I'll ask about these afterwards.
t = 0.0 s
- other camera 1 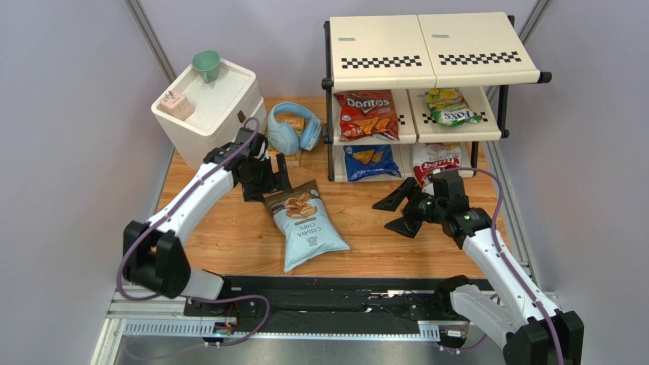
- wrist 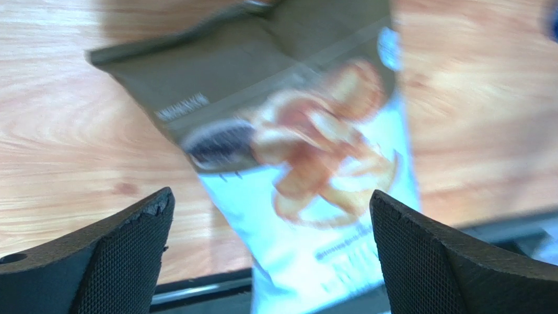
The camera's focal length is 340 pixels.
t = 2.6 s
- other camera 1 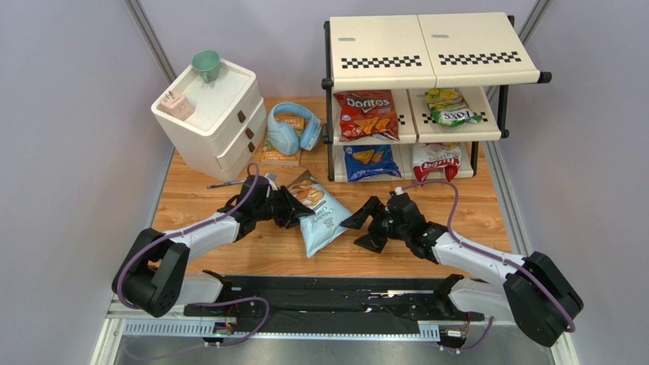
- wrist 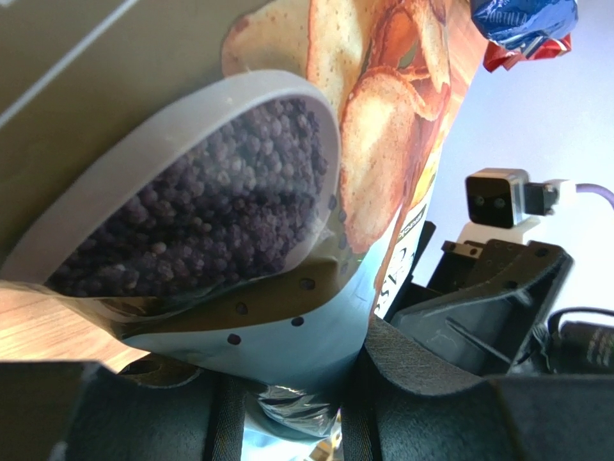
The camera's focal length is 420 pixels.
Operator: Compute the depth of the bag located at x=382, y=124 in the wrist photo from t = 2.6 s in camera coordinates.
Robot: 7.6 cm.
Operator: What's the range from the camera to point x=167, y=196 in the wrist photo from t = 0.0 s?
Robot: 13.9 cm.
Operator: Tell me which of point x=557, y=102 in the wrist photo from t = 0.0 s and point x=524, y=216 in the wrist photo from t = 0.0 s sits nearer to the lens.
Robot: Point x=557, y=102 in the wrist photo from t = 0.0 s.
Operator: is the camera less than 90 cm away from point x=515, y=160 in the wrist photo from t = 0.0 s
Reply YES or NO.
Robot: YES.
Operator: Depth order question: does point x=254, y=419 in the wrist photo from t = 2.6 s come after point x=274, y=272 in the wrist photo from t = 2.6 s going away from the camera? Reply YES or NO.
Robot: YES.
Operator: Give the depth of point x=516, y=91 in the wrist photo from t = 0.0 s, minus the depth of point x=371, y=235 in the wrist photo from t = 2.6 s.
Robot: 27.8 cm.
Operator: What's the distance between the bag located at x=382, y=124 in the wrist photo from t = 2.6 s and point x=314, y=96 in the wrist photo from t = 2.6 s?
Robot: 1.7 cm.
